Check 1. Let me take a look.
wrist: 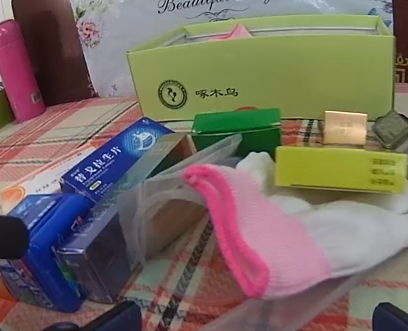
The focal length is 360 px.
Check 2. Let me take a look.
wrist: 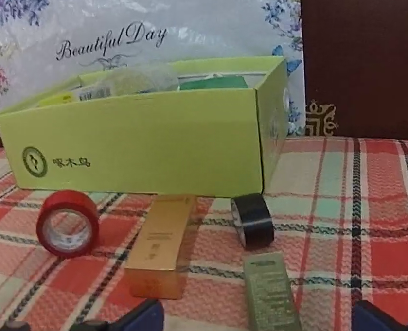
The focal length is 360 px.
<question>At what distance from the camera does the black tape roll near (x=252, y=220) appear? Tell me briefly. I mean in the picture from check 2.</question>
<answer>22.2 cm, roughly.</answer>
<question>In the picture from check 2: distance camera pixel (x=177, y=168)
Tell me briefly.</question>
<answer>It's 29.3 cm away.</answer>
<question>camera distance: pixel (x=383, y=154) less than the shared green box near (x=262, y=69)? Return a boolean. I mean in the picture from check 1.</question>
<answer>true</answer>
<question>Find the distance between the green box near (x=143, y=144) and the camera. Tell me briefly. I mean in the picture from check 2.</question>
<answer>29.2 cm from the camera.</answer>
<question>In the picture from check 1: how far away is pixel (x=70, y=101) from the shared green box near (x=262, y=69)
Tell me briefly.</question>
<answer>It's about 43.8 cm.</answer>
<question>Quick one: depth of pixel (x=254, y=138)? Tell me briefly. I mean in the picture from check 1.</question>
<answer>23.7 cm from the camera.</answer>
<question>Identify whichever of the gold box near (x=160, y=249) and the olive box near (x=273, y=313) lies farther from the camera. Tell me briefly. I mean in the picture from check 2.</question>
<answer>The gold box lies farther out.</answer>
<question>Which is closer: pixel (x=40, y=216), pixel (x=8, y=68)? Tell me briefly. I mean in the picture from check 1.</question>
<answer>Pixel (x=40, y=216) is closer to the camera.</answer>
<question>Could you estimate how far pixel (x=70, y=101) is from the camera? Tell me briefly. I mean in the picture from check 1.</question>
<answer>Depth: 65.3 cm.</answer>
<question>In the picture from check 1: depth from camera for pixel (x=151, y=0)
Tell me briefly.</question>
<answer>It's about 50.8 cm away.</answer>
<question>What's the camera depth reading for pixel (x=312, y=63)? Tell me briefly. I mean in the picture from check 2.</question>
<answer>Roughly 37.7 cm.</answer>
